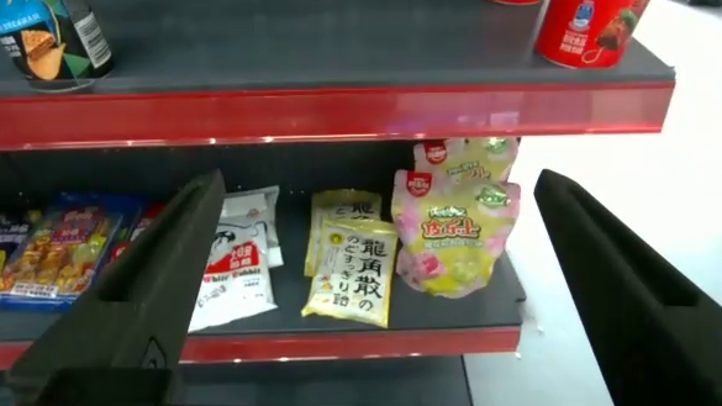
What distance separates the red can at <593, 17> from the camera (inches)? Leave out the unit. 11.7
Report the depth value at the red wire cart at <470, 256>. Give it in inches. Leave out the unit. Not in this picture.
